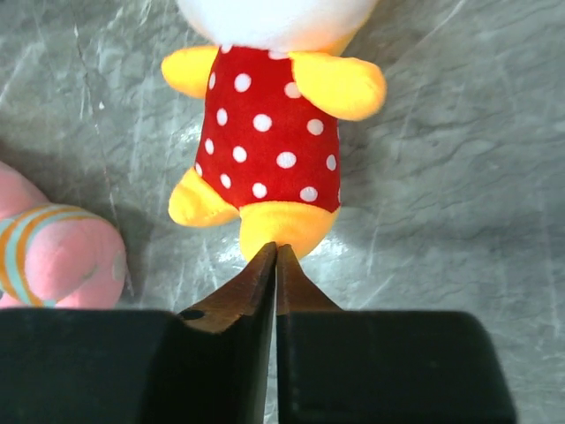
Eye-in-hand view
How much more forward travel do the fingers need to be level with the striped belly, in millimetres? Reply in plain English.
Roughly 47mm.
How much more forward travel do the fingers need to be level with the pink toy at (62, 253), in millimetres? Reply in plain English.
Roughly 26mm.
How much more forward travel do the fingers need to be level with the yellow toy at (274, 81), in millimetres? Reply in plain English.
Roughly 56mm.
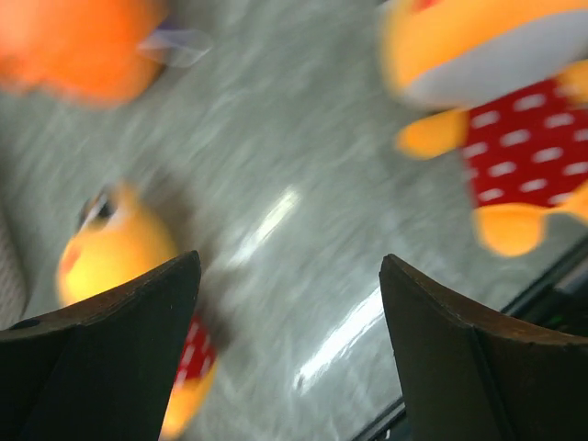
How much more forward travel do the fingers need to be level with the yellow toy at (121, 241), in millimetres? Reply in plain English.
Roughly 80mm.
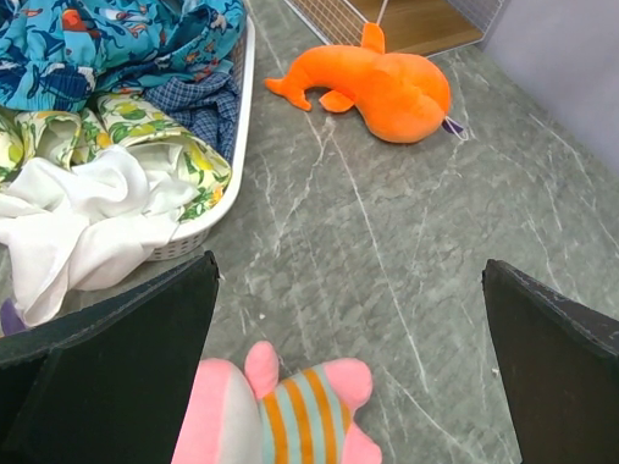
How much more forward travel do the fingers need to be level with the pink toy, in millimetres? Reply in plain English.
Roughly 9mm.
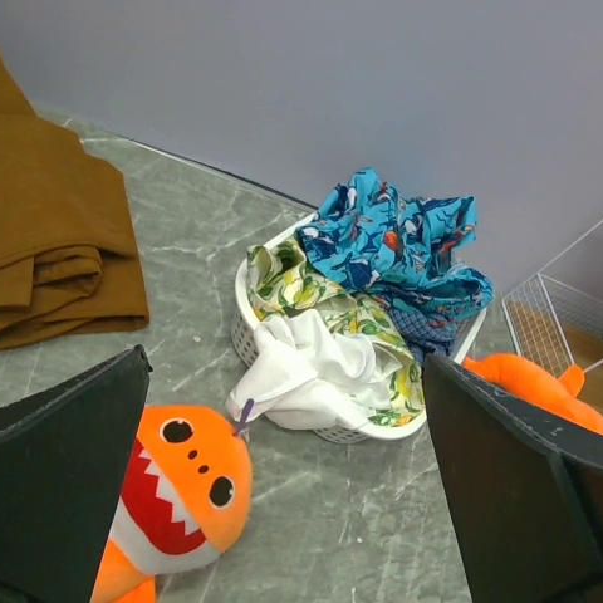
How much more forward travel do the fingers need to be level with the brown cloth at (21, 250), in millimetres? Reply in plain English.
Roughly 205mm.
